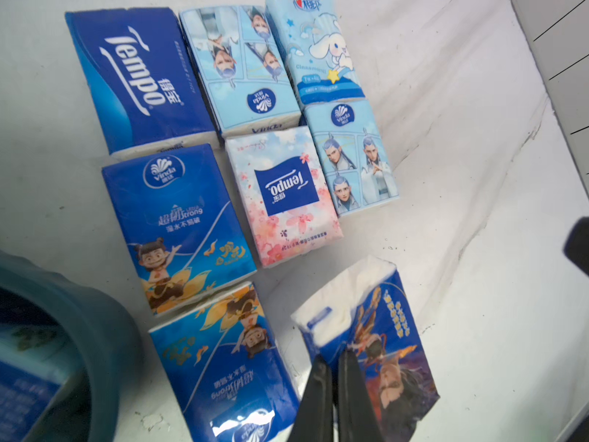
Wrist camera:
Need to know the nearer one: the dark blue picture packet seen at <378, 344> or pixel <191, 74>. Reply in plain English.
For the dark blue picture packet seen at <378, 344> versus pixel <191, 74>, closer to the camera is the dark blue picture packet seen at <378, 344>.
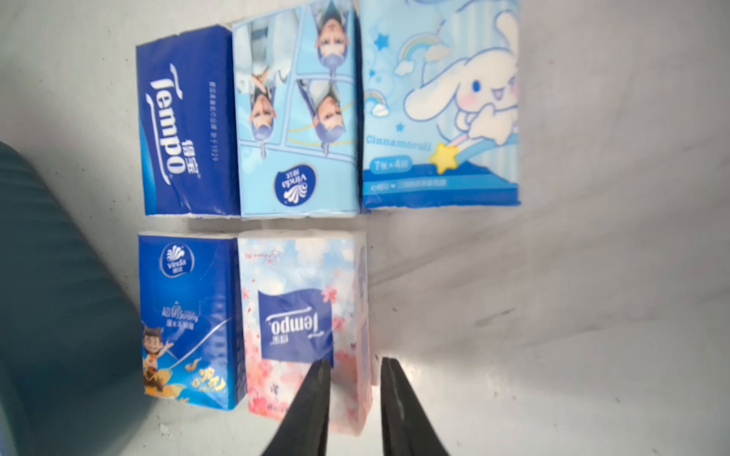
Need to know the nearer one: the Cinnamoroll packet seen at <438, 106> or the dark blue Tempo packet seen at <186, 122>. Reply in plain English.
For the Cinnamoroll packet seen at <438, 106> versus the dark blue Tempo packet seen at <186, 122>, closer to the camera is the Cinnamoroll packet.
